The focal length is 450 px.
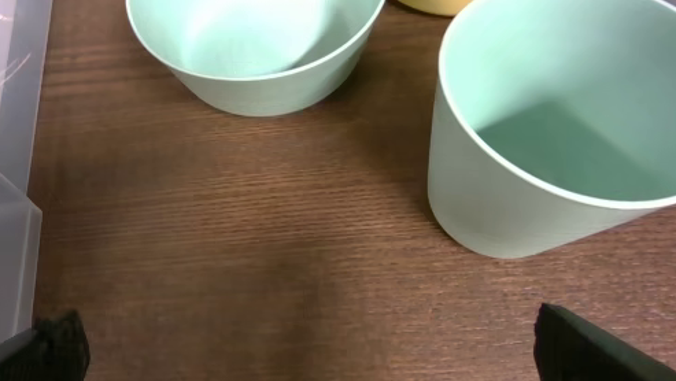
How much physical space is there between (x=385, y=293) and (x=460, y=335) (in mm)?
31

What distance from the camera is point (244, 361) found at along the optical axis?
0.173 m

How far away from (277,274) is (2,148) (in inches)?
5.69

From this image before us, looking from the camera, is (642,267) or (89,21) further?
(89,21)

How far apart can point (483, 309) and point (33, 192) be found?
0.210 m

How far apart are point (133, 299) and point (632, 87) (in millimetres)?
201

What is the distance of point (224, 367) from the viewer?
0.172m

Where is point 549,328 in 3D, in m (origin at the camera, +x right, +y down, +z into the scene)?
(0.042, 0.028, 0.095)

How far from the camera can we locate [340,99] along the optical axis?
0.222 m

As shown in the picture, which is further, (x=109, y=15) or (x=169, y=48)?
(x=109, y=15)

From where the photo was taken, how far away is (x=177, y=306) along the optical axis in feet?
0.595

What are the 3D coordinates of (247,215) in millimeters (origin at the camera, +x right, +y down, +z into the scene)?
(-41, 11, 197)

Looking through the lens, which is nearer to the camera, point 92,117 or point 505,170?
point 505,170

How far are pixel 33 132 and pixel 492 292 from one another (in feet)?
0.762

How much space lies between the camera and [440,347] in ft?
0.576

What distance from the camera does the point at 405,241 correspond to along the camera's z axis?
0.631 feet

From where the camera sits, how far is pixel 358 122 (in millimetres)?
216

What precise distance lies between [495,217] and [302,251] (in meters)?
0.082

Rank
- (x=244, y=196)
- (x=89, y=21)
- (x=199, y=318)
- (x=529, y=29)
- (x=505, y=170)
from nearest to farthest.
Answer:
(x=505, y=170) < (x=529, y=29) < (x=199, y=318) < (x=244, y=196) < (x=89, y=21)

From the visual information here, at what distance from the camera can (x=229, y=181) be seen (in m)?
0.204

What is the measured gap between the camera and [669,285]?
185 millimetres

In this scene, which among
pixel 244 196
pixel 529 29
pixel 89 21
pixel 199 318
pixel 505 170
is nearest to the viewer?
pixel 505 170

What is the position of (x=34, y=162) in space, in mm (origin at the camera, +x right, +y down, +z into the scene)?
(-152, -14, 209)
